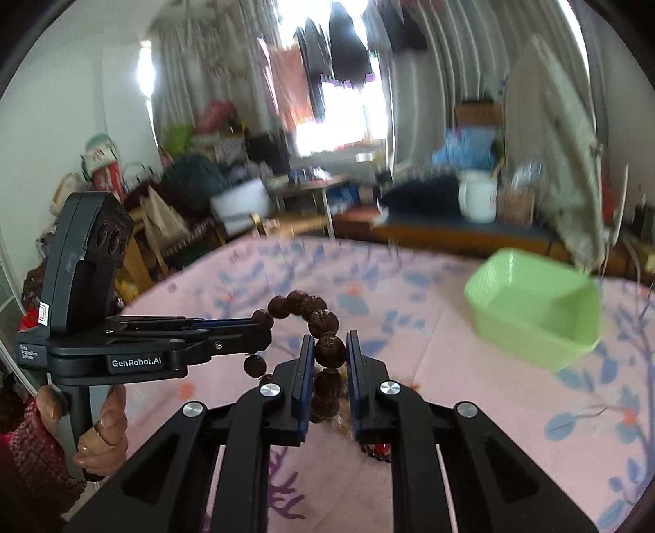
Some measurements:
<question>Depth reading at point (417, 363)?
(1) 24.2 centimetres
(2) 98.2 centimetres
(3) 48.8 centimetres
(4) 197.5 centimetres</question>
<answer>1</answer>
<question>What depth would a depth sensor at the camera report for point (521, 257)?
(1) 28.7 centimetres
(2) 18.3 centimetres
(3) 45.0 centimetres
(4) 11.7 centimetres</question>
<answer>1</answer>
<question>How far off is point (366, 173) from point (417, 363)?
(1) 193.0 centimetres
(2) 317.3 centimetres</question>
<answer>1</answer>
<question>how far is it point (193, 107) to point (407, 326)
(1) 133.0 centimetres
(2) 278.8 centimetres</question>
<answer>2</answer>
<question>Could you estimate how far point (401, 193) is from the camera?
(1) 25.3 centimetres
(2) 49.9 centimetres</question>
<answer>2</answer>
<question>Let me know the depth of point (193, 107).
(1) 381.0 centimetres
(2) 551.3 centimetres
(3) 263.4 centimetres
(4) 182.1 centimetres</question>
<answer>4</answer>
